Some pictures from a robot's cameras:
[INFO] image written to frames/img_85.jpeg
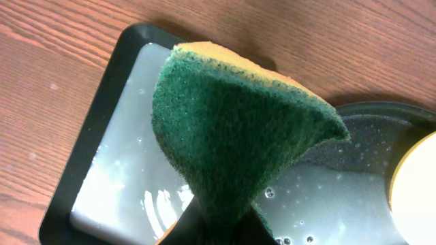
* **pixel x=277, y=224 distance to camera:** 280 mm
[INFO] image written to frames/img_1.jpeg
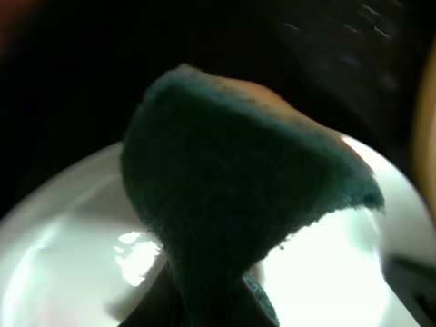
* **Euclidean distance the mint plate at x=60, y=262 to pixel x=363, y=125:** 127 mm
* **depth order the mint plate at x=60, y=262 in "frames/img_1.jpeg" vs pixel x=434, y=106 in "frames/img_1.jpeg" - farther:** pixel x=434, y=106 in "frames/img_1.jpeg"
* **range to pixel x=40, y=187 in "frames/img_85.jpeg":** 277 mm
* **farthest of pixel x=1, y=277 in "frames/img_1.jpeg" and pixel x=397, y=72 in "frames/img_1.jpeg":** pixel x=397, y=72 in "frames/img_1.jpeg"
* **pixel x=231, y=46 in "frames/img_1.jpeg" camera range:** 99 mm
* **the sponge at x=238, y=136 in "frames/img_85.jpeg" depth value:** 65 mm
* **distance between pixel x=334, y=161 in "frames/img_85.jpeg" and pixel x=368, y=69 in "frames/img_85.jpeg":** 125 mm
